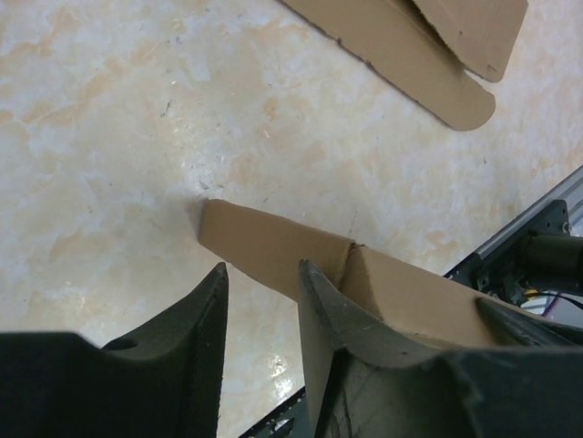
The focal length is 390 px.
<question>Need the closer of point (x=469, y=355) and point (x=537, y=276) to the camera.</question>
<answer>Point (x=469, y=355).</answer>
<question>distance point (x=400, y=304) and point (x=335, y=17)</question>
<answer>Around 23.2 cm.</answer>
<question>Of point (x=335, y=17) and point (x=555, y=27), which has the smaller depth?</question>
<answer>Point (x=335, y=17).</answer>
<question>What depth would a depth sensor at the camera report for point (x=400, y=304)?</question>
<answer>Around 14.3 cm.</answer>
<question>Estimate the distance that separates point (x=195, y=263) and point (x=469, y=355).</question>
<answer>Around 22.9 cm.</answer>
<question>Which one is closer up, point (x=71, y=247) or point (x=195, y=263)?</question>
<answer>Point (x=71, y=247).</answer>
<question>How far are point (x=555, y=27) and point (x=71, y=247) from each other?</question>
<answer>Around 56.2 cm.</answer>
